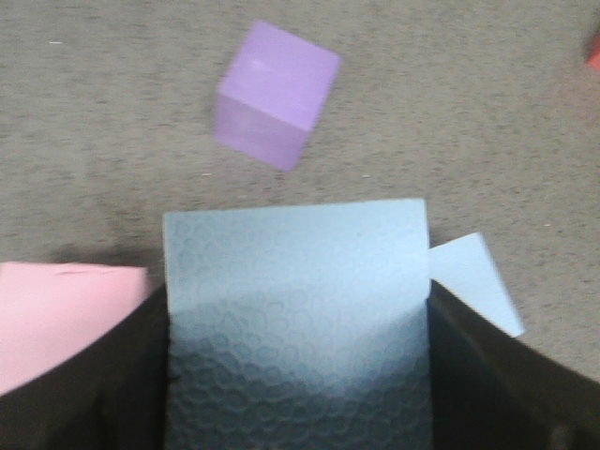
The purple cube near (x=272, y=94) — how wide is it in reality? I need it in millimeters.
59 millimeters
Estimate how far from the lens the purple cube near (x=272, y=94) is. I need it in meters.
0.271 meters
